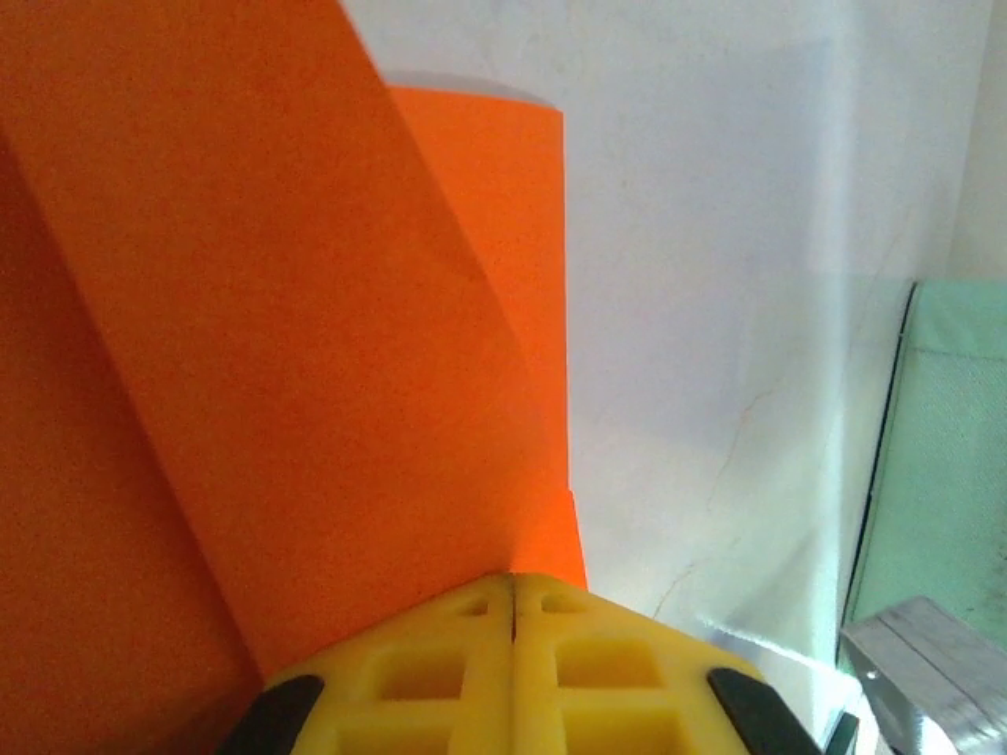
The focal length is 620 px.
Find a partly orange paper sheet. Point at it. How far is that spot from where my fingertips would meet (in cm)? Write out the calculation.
Where the fingertips would meet: pixel (514, 606), depth ≈ 9.4 cm
Partly orange paper sheet: pixel (285, 287), depth ≈ 6.0 cm
Forward = object depth - fingertip depth = 6.0 - 9.4 = -3.4 cm
Right of the fingertips ≈ -2.3 cm
Down from the fingertips ≈ -4.4 cm
Total distance = sqrt(forward^2 + right^2 + down^2) = sqrt((-3.4)^2 + (-2.3)^2 + (-4.4)^2) = 6.0 cm
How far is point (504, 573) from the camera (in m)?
0.09
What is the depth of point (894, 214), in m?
0.29
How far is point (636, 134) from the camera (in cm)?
10.7
